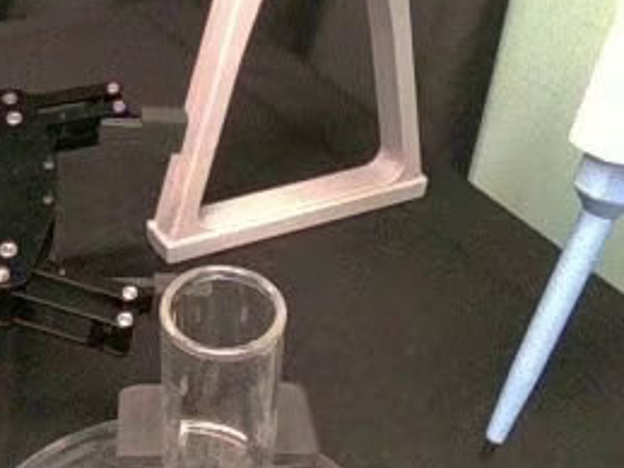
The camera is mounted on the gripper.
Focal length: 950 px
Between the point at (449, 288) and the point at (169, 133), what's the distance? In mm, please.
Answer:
~190 mm
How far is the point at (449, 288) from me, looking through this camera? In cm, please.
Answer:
~49.8 cm
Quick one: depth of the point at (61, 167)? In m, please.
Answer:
~0.545 m
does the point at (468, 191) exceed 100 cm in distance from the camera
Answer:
No
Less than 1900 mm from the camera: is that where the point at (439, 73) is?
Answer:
Yes
